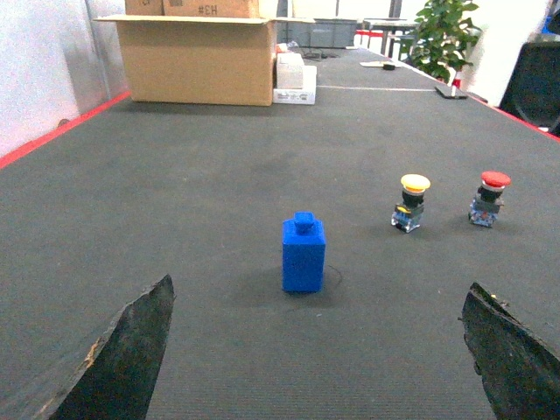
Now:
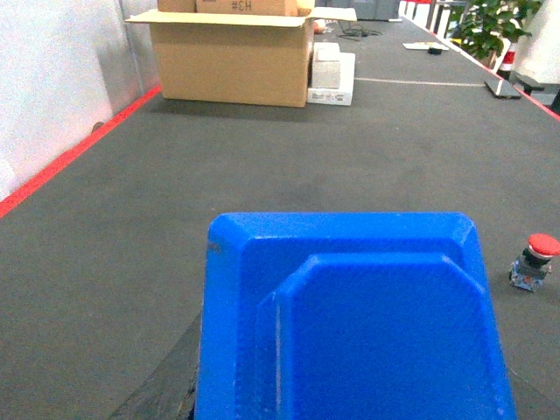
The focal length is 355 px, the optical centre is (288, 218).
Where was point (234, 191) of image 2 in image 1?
[205, 166]
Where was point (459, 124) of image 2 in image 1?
[415, 116]
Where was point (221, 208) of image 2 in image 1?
[193, 178]
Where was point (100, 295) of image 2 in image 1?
[69, 247]
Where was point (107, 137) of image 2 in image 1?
[73, 130]
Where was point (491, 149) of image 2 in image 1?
[444, 133]
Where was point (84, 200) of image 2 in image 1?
[50, 177]
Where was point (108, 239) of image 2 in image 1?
[77, 205]
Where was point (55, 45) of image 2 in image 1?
[20, 36]
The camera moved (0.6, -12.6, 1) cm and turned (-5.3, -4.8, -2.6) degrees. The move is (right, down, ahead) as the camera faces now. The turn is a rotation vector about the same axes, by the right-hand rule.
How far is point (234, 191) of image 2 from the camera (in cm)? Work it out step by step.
Same point in image 1: (205, 166)
Lens distortion: small
With the camera's turn undone = (205, 166) rotated by (5.3, 4.8, 2.6) degrees = (238, 130)
Shift in y = 130 - 191 = -61 px
Pixels from centre = 130 - 218 = -88 px
Depth = (focal length * move down - pixels from centre * move ahead) / shift = (355 * (-12.6) - (-88) * 1) / (-61) = (-4473 - (-88)) / (-61) = -4385 / (-61) = 71.9 cm
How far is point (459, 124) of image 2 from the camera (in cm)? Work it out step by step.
Same point in image 1: (415, 116)
Lens distortion: small
With the camera's turn undone = (415, 116) rotated by (5.3, 4.8, 2.6) degrees = (460, 82)
Shift in y = 82 - 124 = -42 px
Pixels from centre = 82 - 218 = -136 px
Depth = (focal length * move down - pixels from centre * move ahead) / shift = (355 * (-12.6) - (-136) * 1) / (-42) = (-4473 - (-136)) / (-42) = -4337 / (-42) = 103.3 cm
